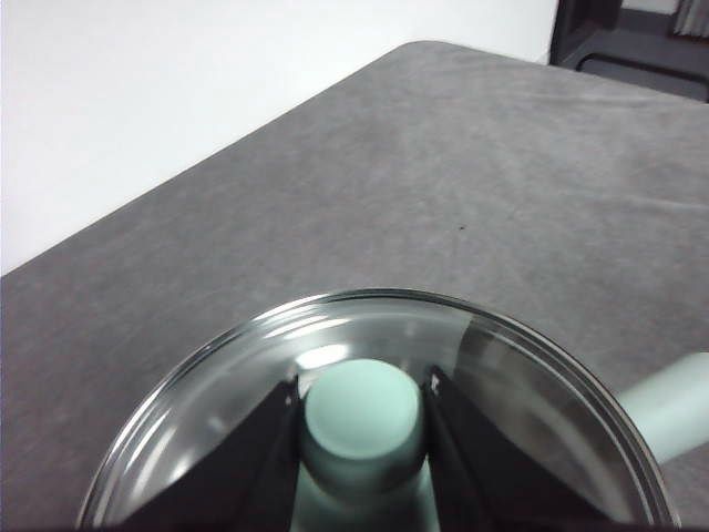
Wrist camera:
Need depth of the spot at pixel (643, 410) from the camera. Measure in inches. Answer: I'd estimate 7.7 in.
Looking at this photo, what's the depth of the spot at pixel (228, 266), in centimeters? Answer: I'd estimate 43.2 cm.
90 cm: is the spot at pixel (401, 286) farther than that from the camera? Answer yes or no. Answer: no
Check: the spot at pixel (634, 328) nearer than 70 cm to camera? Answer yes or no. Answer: yes
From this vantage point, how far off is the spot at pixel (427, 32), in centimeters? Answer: That's 81.2 cm.
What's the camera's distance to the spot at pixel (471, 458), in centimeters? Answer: Around 8.2 cm.
